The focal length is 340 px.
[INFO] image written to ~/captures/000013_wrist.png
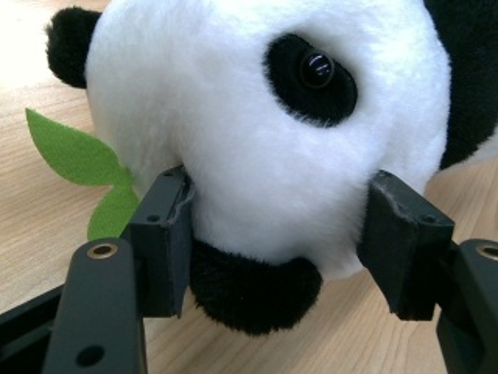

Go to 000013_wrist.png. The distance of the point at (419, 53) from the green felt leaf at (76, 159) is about one hundred eighteen millimetres.
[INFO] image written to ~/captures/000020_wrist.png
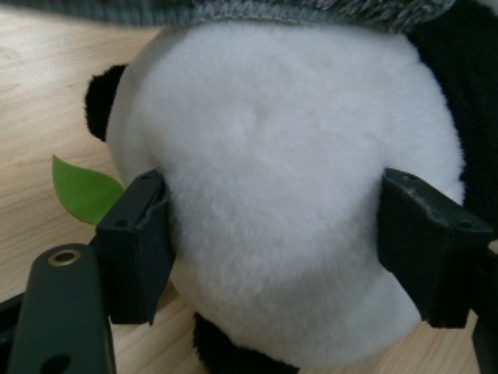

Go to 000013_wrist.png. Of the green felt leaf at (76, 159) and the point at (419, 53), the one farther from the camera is the green felt leaf at (76, 159).
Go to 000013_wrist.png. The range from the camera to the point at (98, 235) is one hundred twenty-four millimetres.
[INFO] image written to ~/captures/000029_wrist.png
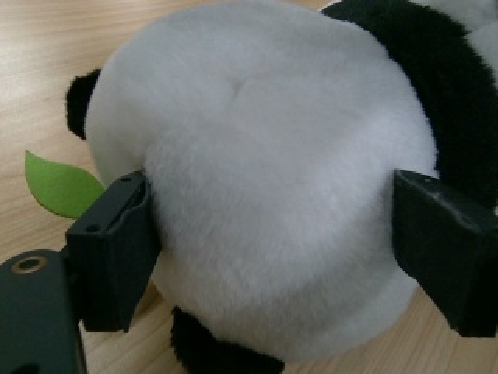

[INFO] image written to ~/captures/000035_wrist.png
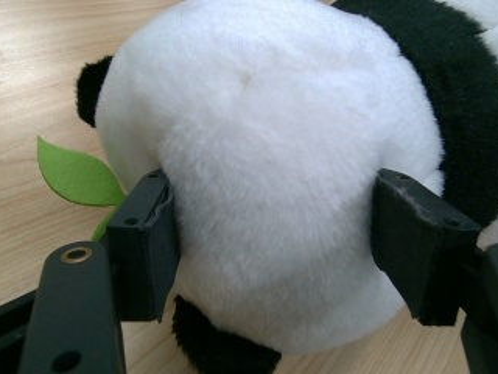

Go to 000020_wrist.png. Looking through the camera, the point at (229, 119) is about seventy-nine millimetres away.
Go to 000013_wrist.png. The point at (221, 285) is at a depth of ninety-one millimetres.
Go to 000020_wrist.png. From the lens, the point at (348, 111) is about eighty-two millimetres away.
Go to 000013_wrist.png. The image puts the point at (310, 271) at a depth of ninety-five millimetres.
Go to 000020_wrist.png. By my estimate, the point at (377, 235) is eighty-three millimetres from the camera.
